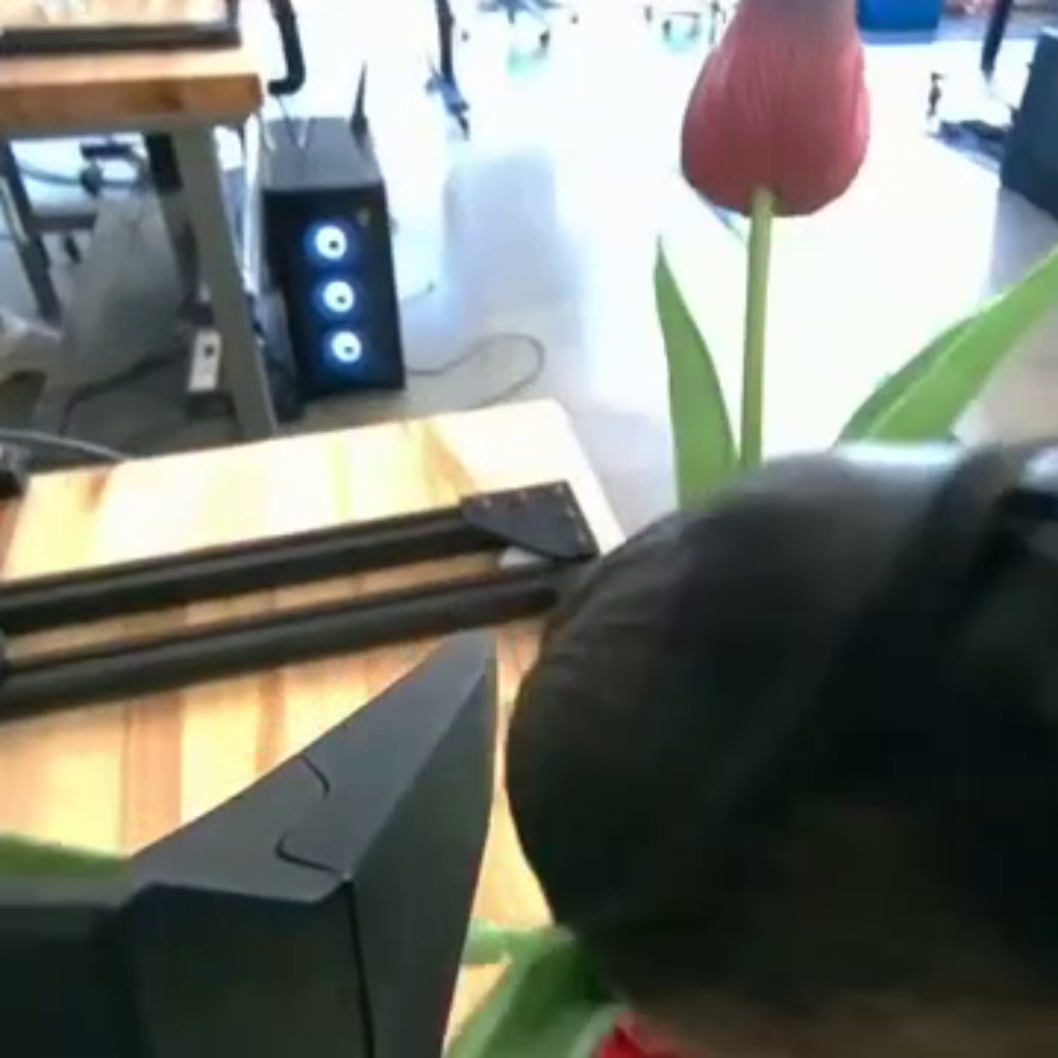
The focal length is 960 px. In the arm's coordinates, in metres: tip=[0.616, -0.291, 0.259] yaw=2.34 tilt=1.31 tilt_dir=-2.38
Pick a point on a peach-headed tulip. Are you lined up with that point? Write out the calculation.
Peach-headed tulip: pixel (774, 127)
Going straight down, the gripper lands: below the image
Error right in the image ≈ 0.019 m
Error up in the image ≈ 0.094 m
Image right, in the arm's axes = (cos(yaw), sin(yaw)) = (cos(2.34), sin(2.34)) = (-0.696, 0.718)
Image up, in the arm's axes = (-sin(yaw), cos(yaw)) = (-0.718, -0.696)
Move = error right · image right + error up · image up = 0.019 · (-0.696, 0.718) + 0.094 · (-0.718, -0.696) = (-0.081, -0.052) m
New position = tip + move = (0.616, -0.291) + (-0.081, -0.052) = (0.535, -0.343) m
Distance to move = √((-0.081)² + (-0.052)²) = 0.096 m
Lined up (within 0.02 m)? 0.096 ≥ 0.02, so no
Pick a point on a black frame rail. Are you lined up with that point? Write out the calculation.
Black frame rail: pixel (521, 524)
Going straight down, the gripper lands: below the image
Error right in the image ≈ -0.041 m
Error up in the image ≈ 0.318 m
Image right, in the arm's axes = (cos(yaw), sin(yaw)) = (cos(2.34), sin(2.34)) = (-0.696, 0.718)
Image up, in the arm's axes = (-sin(yaw), cos(yaw)) = (-0.718, -0.696)
Move = error right · image right + error up · image up = -0.041 · (-0.696, 0.718) + 0.318 · (-0.718, -0.696) = (-0.200, -0.251) m
New position = tip + move = (0.616, -0.291) + (-0.200, -0.251) = (0.416, -0.542) m
Distance to move = √((-0.200)² + (-0.251)²) = 0.321 m
Lined up (within 0.02 m)? 0.321 ≥ 0.02, so no
